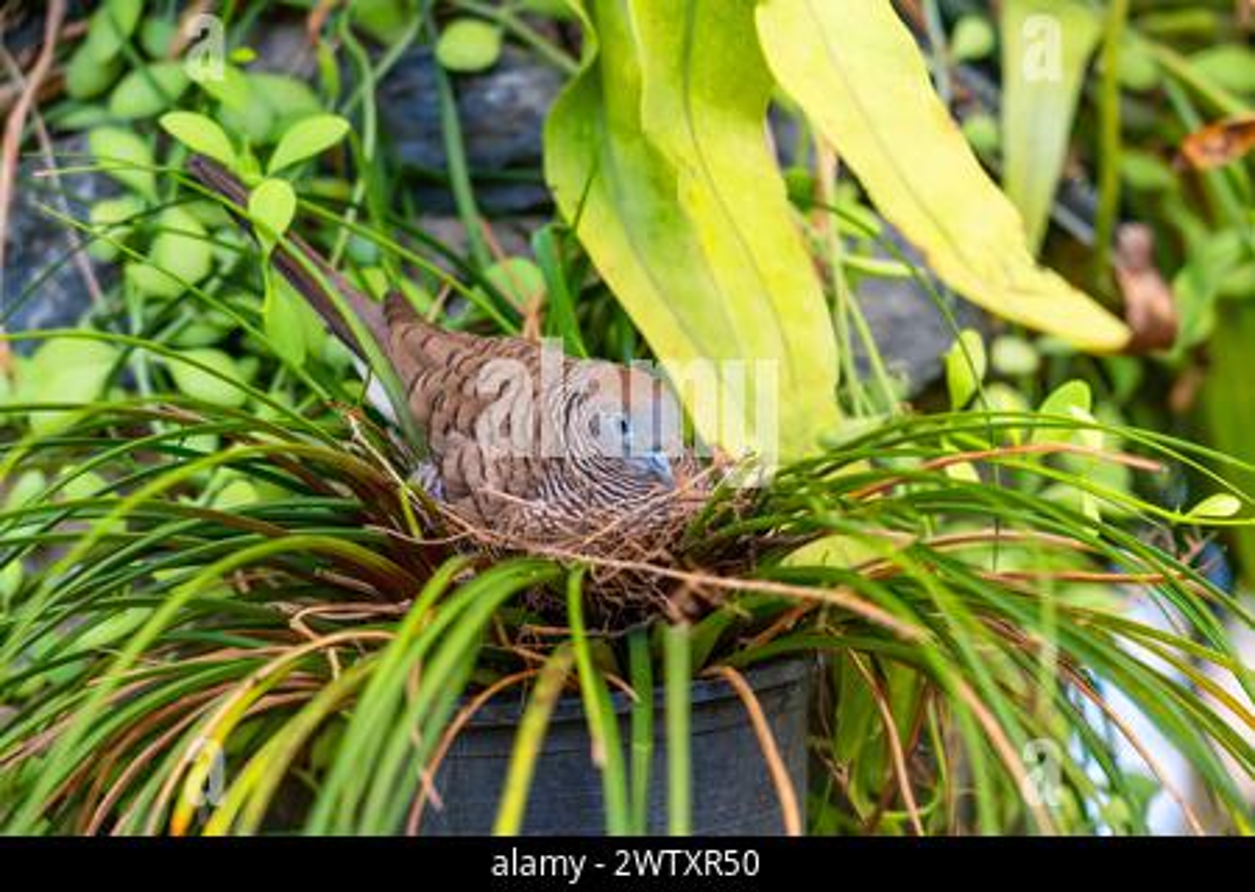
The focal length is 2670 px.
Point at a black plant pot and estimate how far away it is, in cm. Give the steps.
Location: (581, 781)
Edge pixels: (439, 790), (804, 740)
Apparent size = sqrt((804 - 439)^2 + (790 - 740)^2) = 368 px
Actual size ≈ 11.3 cm
Distance = focal length * actual size / apparent size = 2670 * 11.3 / 368 = 82.0 cm
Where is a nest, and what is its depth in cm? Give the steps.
Location: (598, 542)
Edge pixels: (358, 450), (751, 564)
Apparent size = sqrt((751 - 358)^2 + (564 - 450)^2) = 409 px
Actual size ≈ 12.9 cm
Distance = focal length * actual size / apparent size = 2670 * 12.9 / 409 = 84.2 cm
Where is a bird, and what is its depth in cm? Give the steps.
Location: (511, 413)
Edge pixels: (188, 163), (673, 519)
Apparent size = sqrt((673 - 188)^2 + (519 - 163)^2) = 602 px
Actual size ≈ 20.4 cm
Distance = focal length * actual size / apparent size = 2670 * 20.4 / 602 = 90.5 cm
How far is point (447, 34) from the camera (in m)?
1.17
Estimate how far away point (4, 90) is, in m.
1.18
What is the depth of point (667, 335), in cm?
93.5
